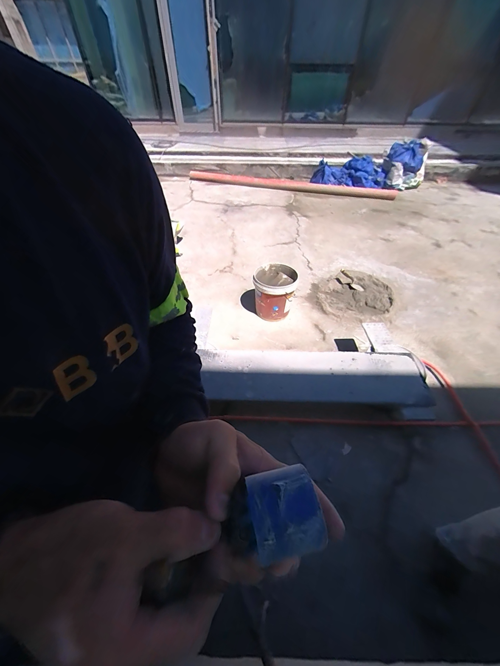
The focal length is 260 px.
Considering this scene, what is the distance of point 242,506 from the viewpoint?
16.4cm

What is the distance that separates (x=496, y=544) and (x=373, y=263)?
2024 mm

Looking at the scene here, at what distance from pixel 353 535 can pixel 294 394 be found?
58.2 centimetres

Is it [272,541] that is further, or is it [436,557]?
[436,557]

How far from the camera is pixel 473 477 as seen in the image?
1078 mm

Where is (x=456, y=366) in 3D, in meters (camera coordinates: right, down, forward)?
(1.228, 0.201, 1.527)

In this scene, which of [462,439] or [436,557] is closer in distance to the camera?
[436,557]

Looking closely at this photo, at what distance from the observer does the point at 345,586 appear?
876mm

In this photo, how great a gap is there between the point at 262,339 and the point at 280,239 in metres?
1.409

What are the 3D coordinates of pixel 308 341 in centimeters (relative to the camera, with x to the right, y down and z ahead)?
(38.2, 5.7, 168.1)

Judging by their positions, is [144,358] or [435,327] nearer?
[144,358]

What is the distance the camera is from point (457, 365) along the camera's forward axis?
5.016 feet

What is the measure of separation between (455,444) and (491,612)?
61.5cm

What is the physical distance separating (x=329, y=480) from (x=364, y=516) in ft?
0.569

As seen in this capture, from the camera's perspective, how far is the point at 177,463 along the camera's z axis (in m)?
0.208

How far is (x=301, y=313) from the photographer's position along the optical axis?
186.7cm

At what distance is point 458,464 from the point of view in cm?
113.5

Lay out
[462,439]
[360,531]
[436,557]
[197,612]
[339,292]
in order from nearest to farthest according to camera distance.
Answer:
[197,612]
[436,557]
[360,531]
[462,439]
[339,292]

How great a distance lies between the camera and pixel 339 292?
2020mm

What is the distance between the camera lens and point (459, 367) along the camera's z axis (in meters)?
1.515

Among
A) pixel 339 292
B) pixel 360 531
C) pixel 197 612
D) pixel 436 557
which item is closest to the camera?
pixel 197 612

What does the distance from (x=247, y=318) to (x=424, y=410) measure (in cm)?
116.1

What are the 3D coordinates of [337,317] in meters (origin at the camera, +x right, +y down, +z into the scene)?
(0.623, -0.114, 1.834)
